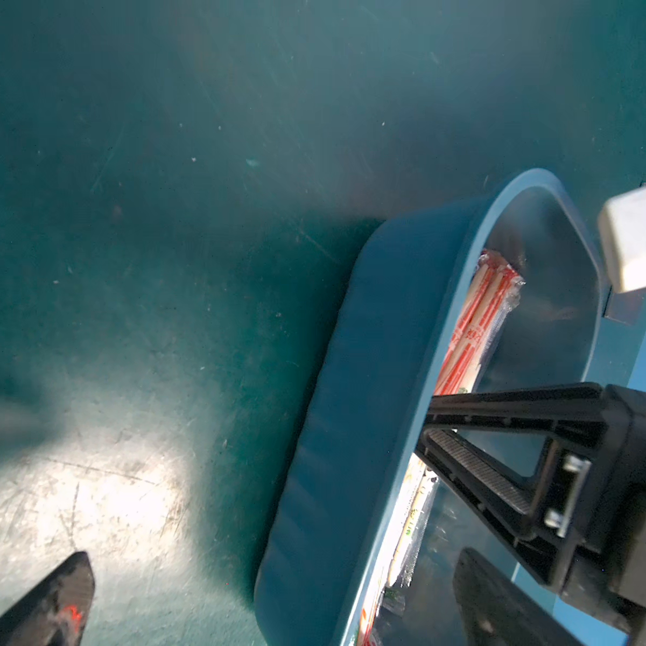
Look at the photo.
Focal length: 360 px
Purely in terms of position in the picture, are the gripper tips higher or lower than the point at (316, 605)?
Higher.
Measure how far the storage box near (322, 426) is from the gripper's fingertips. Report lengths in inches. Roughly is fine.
Around 3 inches.
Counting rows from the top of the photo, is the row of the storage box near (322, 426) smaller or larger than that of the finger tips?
Smaller.
